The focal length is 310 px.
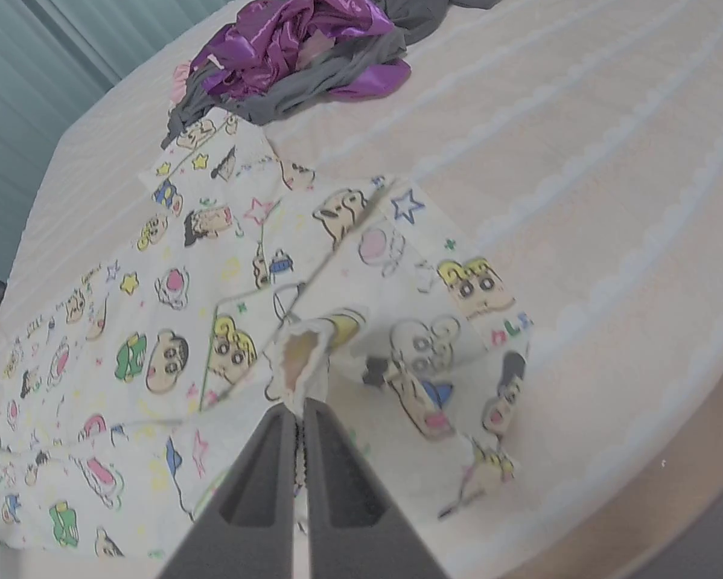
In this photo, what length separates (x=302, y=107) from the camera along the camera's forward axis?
0.321 m

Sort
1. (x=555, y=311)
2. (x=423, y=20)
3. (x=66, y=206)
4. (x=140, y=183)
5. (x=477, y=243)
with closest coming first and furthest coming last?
1. (x=555, y=311)
2. (x=477, y=243)
3. (x=423, y=20)
4. (x=140, y=183)
5. (x=66, y=206)

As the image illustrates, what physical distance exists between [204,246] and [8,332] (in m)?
0.494

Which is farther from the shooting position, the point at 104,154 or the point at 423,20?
the point at 104,154

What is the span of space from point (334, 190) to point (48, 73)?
1686 millimetres

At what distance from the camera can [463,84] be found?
271 mm

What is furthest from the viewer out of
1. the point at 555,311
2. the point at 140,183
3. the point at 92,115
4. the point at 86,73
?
the point at 86,73

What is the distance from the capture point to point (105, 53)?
2.734ft

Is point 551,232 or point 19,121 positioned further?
point 19,121

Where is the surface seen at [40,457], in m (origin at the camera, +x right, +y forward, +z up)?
(-0.322, 0.205, -0.199)

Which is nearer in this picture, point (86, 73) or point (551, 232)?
point (551, 232)

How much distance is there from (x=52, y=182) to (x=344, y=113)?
0.883 m

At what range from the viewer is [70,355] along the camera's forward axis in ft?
0.853

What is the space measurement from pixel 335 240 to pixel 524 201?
137mm

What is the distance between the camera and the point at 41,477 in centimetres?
19.4

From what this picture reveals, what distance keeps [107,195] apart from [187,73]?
10.23 inches

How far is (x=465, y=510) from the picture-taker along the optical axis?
149 mm

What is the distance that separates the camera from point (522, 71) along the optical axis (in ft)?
0.850

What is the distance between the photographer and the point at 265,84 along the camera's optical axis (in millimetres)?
302

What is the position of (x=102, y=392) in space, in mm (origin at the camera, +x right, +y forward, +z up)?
(-232, 224, -106)

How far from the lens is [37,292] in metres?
0.348

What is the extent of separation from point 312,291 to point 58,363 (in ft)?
1.086

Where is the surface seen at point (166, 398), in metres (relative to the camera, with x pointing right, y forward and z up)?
(-0.145, 0.207, -0.090)
